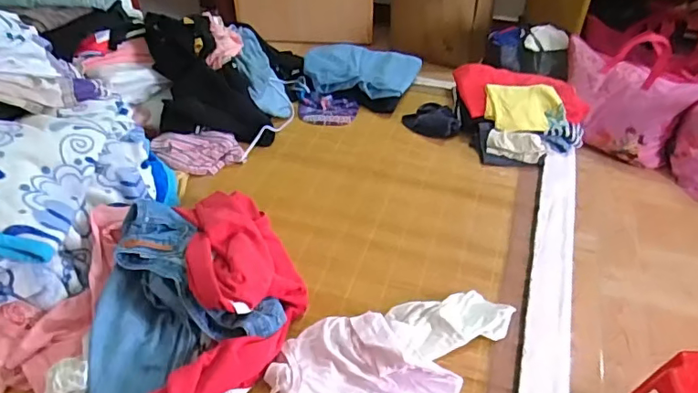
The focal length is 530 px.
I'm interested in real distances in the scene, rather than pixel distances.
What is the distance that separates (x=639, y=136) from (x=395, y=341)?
1.538 metres

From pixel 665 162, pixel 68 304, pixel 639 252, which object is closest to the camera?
pixel 68 304

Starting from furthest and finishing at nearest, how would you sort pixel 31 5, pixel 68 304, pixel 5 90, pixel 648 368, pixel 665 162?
pixel 665 162
pixel 648 368
pixel 31 5
pixel 5 90
pixel 68 304

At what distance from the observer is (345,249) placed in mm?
1078

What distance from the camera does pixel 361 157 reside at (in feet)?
4.150

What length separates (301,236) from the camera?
110.3cm

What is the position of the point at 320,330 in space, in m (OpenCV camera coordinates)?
(-0.049, 0.228, 0.898)

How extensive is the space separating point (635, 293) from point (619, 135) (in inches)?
24.29

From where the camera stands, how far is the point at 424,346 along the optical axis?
2.894 feet

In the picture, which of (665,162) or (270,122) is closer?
(270,122)

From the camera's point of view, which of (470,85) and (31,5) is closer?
(31,5)

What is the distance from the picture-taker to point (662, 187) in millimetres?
1925

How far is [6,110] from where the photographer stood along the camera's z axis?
105.4cm

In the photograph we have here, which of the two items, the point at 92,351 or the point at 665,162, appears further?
the point at 665,162

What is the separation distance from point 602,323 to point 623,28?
1266mm

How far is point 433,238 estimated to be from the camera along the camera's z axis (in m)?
1.079

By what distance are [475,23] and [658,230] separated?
3.888 feet

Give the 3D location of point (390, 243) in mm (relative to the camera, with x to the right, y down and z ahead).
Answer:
(85, 96, 1080)

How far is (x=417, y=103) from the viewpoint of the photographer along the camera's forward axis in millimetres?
1430

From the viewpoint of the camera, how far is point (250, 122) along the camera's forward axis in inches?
50.50

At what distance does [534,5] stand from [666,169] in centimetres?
89.8

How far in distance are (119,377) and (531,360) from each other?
2.182ft

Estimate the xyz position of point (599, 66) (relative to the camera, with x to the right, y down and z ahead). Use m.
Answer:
(0.937, -0.487, 1.970)
